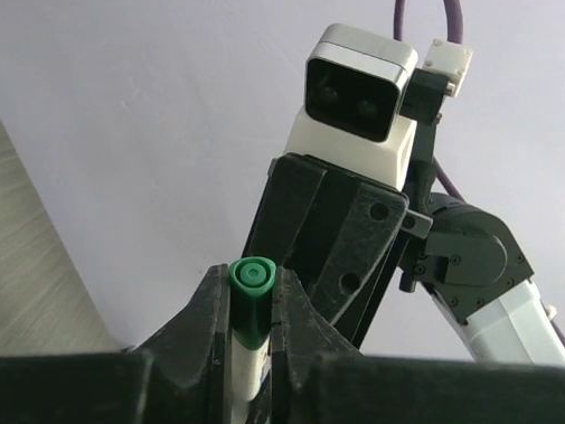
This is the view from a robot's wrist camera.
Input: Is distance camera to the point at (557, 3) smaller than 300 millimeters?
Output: no
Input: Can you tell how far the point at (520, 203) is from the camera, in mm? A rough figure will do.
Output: 668 millimeters
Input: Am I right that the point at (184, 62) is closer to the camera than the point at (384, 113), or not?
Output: no
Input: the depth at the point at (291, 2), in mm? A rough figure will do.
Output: 574 millimeters
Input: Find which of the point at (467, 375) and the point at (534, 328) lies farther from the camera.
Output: the point at (534, 328)
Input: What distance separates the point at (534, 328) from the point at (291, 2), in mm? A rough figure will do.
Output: 437 millimeters
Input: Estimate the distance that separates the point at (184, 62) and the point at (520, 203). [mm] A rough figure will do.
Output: 479 millimeters
